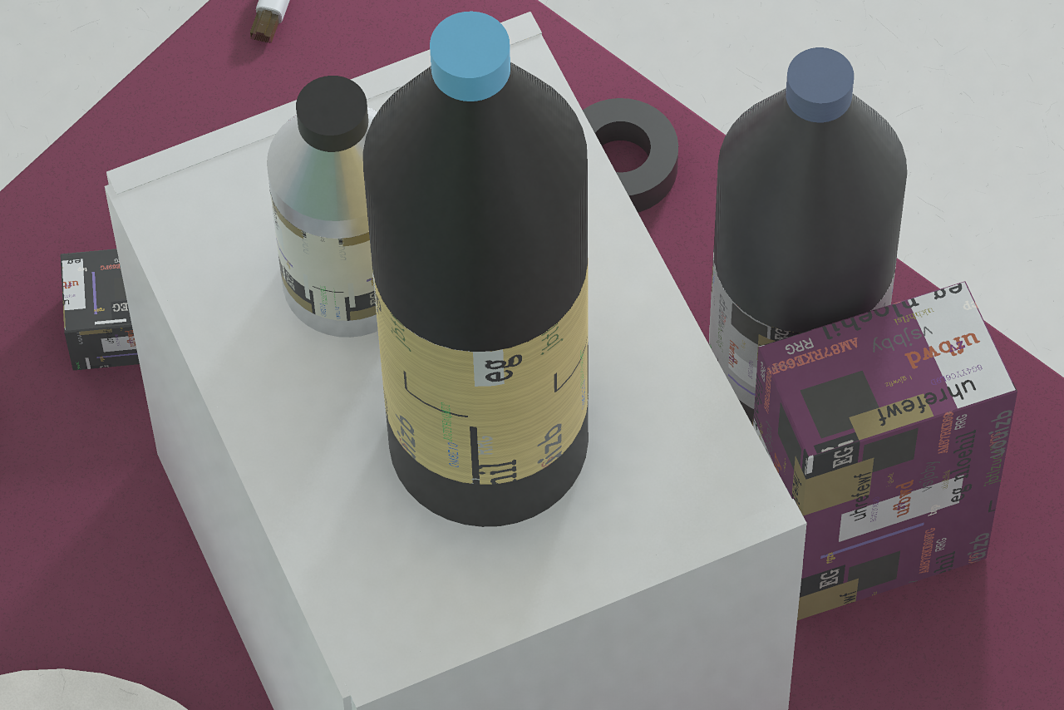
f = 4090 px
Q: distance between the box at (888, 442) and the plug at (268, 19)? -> 0.49 m
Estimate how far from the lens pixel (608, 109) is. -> 2.17 m
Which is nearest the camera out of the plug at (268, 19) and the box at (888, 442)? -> the box
